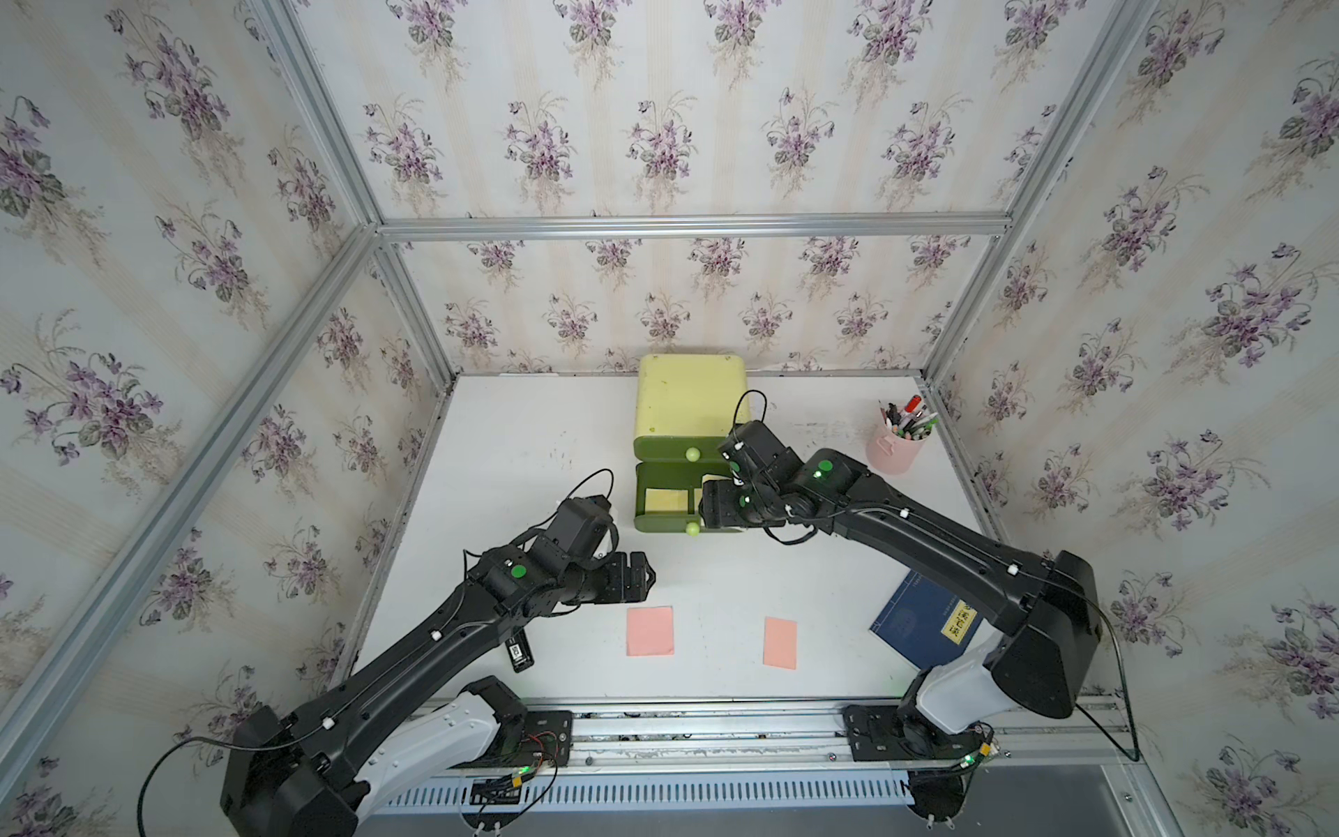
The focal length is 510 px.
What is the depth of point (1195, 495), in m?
0.69
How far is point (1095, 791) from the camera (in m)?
0.72
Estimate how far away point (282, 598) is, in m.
0.75
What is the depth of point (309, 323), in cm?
75.5
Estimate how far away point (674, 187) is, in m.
0.94
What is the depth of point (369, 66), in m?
0.78
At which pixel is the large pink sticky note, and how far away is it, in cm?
(650, 632), 84.7 cm
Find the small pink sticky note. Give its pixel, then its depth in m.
(779, 633), 0.854 m
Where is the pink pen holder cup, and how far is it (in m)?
(887, 452), 0.998 m
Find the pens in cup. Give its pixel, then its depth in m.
(913, 420), 1.015 m
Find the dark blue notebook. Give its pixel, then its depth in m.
(912, 623), 0.847 m
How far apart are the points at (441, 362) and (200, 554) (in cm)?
65.6
